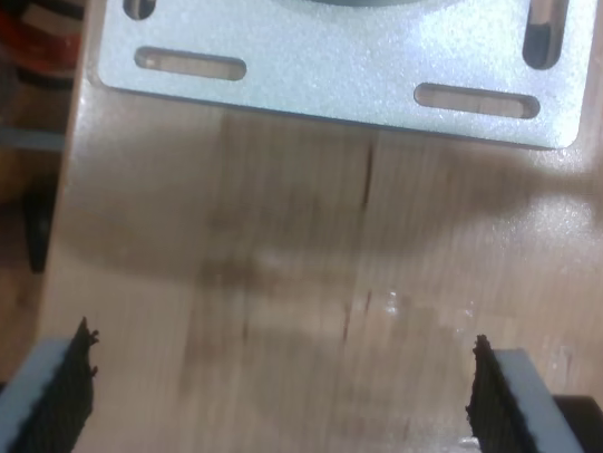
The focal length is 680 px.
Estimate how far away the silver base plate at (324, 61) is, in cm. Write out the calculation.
True size ~ 12.7 cm
Edges: (103, 32), (592, 32)
Size in pixels = 592 - 103 = 489 px
Depth = focal length * true size / size in pixels = 680 * 12.7 / 489 = 17.7 cm
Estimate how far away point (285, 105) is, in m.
0.180
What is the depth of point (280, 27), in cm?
18.0
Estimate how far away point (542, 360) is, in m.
0.178
